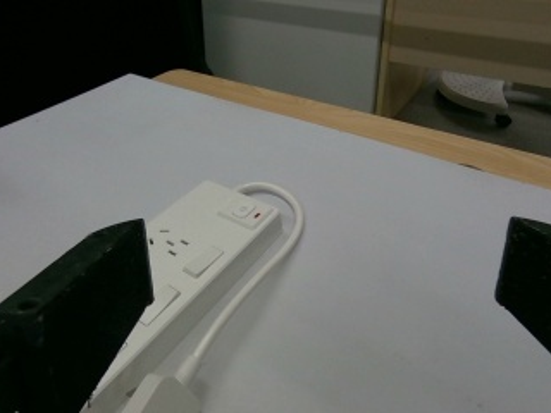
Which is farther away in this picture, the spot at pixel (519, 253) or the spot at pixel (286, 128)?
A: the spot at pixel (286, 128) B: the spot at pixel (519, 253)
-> A
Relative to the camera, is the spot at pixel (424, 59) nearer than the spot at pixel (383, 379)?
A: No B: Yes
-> A
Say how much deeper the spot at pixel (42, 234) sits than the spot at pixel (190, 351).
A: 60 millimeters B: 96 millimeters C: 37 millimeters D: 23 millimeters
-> B
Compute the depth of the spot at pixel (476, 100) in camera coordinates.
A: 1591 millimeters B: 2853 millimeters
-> A
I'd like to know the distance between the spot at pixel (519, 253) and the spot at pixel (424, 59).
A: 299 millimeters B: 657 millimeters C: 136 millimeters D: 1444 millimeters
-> D
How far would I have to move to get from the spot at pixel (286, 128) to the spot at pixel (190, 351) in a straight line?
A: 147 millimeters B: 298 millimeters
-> B
